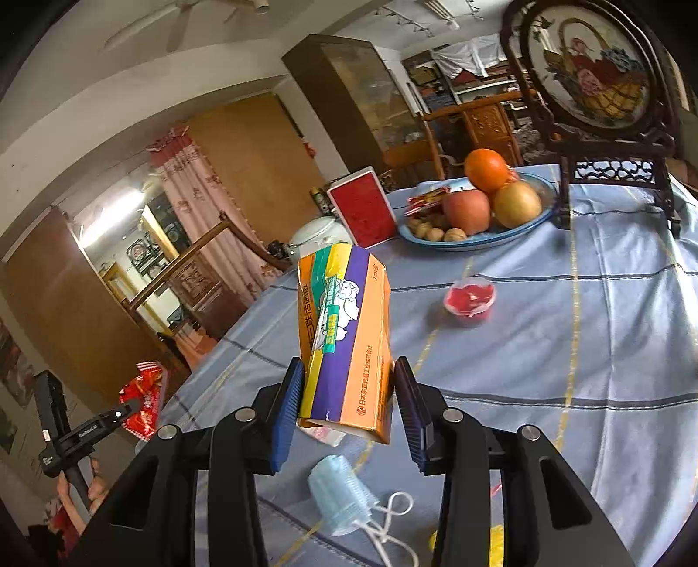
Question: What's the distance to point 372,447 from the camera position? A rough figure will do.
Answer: 21 cm

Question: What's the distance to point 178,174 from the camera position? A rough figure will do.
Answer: 146 cm

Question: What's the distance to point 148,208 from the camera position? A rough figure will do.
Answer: 283 cm

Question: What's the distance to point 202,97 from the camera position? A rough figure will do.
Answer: 130 cm

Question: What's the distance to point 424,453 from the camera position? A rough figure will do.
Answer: 7 cm

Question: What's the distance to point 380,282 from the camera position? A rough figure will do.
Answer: 13 cm

